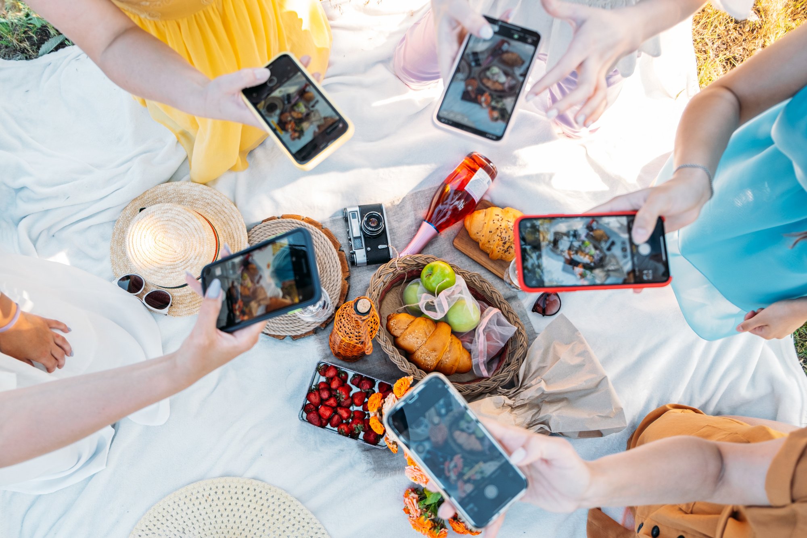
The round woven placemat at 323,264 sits 52 in from the camera.
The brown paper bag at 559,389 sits 48 in from the camera.
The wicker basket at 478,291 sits 51 in from the camera.
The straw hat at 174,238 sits 50 in from the camera.
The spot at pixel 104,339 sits 47 in from the camera.
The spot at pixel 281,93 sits 40 in from the camera.
